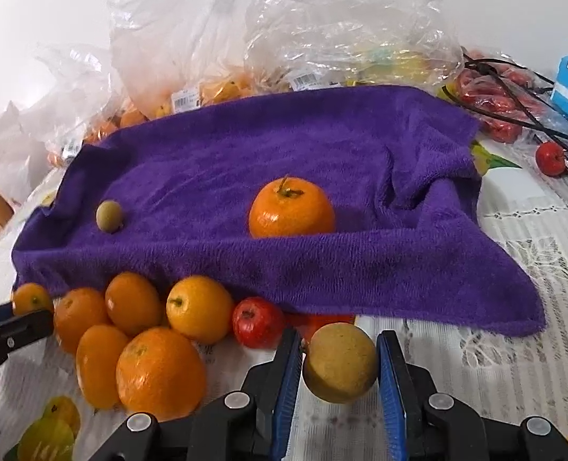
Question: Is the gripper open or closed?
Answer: The gripper is closed around a round yellow-brown object.

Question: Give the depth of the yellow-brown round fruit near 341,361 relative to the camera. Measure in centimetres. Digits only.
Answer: 9.9

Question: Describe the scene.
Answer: A purple cloth lies across a pale surface, with an orange fruit and a small tan round object on it. More orange and red fruits sit in front of the cloth, where dark gripper fingers hold a yellow-brown round object. Clear plastic bags of fruit are behind the cloth.

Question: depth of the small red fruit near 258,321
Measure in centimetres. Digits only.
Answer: 13.5

